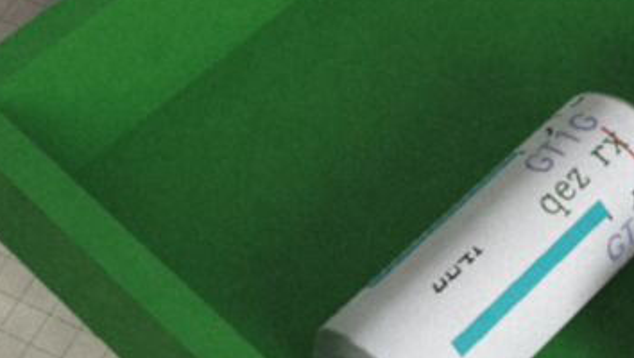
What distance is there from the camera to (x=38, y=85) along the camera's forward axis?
50.1 centimetres

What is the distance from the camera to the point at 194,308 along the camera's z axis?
0.44 m

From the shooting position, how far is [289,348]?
1.688 ft

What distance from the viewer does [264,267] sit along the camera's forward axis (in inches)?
20.90

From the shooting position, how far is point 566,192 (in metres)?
0.48

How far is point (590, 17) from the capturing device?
0.58 meters

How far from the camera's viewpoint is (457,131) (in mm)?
559

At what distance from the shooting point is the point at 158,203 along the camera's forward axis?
1.789 ft

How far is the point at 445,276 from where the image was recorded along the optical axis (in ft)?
1.53
